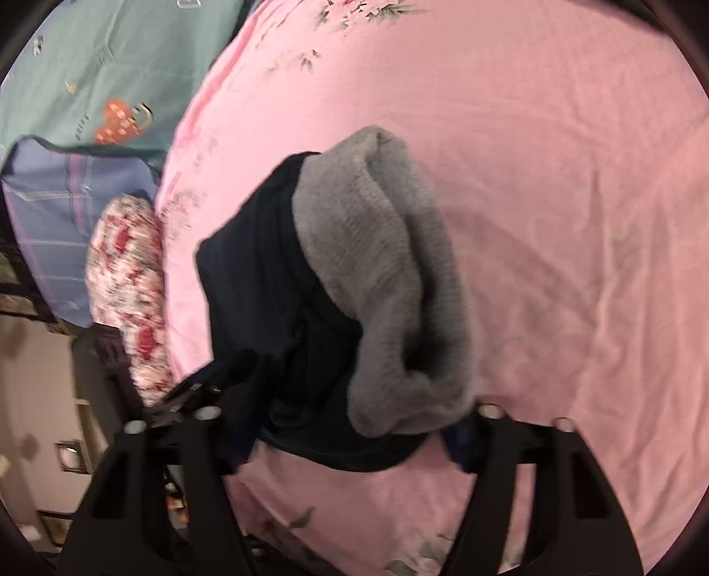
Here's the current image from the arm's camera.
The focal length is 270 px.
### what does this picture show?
a black gripper is reaching over a bundled dark and grey piece of fabric lying on a pink floral sheet.

### Point (234, 158) or point (184, 184): which one is nearer the camera?
Point (234, 158)

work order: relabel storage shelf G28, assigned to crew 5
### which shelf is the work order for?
shelf G28

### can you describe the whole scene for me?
it's a wide-angle view down onto a pink sheet with a flower print, with a dark and grey bundle of cloth in the middle and two black gripper fingers at the bottom. along the left there's a red floral cushion, a blue cloth with stripes and some green fabric with an orange print. a pale wall or floor area with a few small framed-looking things shows in the lower left corner.

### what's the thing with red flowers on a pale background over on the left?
looks like a floral pillow or cushion

